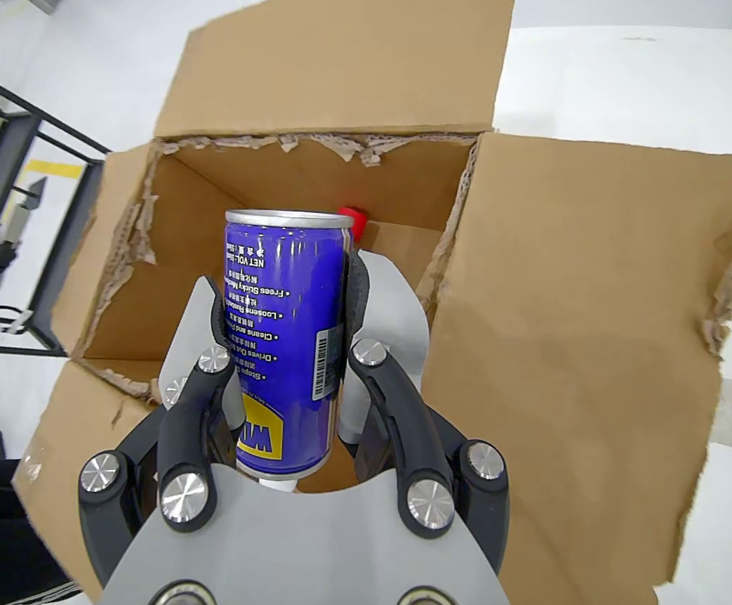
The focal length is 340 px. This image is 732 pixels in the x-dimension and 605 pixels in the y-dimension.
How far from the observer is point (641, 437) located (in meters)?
0.152

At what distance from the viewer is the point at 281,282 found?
96mm

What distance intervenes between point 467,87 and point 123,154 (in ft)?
1.145

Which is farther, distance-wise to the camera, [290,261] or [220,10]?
[220,10]

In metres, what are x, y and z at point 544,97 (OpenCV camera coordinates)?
(0.180, -0.206, 0.339)

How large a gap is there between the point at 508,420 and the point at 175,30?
107.10 inches

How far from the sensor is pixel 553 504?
15.8 centimetres

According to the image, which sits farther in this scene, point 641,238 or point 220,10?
point 220,10

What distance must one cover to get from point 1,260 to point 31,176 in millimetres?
2712

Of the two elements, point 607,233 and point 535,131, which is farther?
point 535,131

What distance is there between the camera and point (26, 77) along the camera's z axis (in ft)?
8.378

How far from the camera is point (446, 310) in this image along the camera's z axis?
0.595ft

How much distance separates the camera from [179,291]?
13.93 inches

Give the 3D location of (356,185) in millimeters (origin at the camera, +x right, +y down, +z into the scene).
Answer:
(-13, -98, 283)

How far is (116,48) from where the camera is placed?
6.638ft

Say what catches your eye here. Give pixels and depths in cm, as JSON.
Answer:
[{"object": "can", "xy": [285, 339], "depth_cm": 10.0}]

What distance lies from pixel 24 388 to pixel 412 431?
95.63 inches

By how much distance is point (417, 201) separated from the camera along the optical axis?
0.291 m
